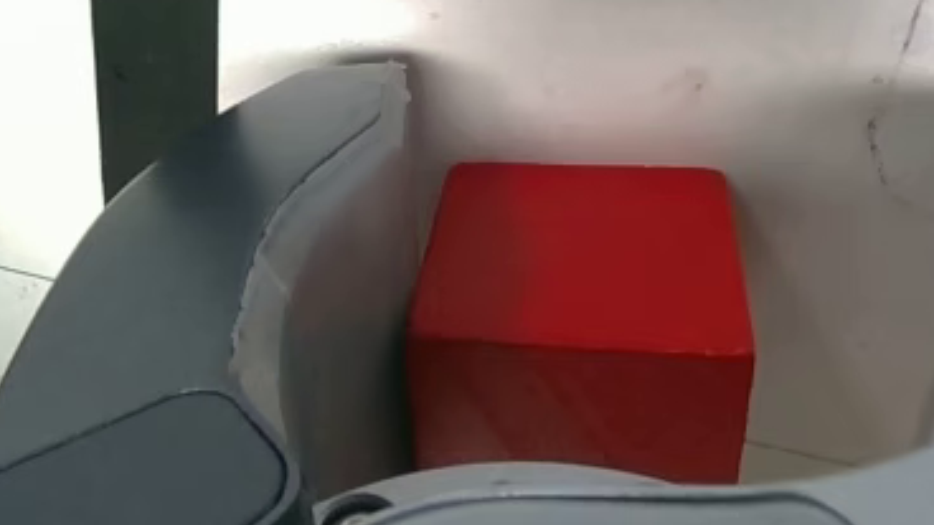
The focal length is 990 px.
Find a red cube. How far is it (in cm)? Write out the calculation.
Pixel: (579, 328)
Opposite edges: (411, 310), (751, 328)
Size in pixels = √((751 − 411)² + (328 − 310)²) = 340 px
Actual size ≈ 4.0 cm
Distance from the camera = focal length × actual size ÷ size in pixels = 990 × 4.0 ÷ 340 = 11.6 cm
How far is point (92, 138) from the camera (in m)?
0.160
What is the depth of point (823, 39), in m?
0.129
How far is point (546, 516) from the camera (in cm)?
6.0
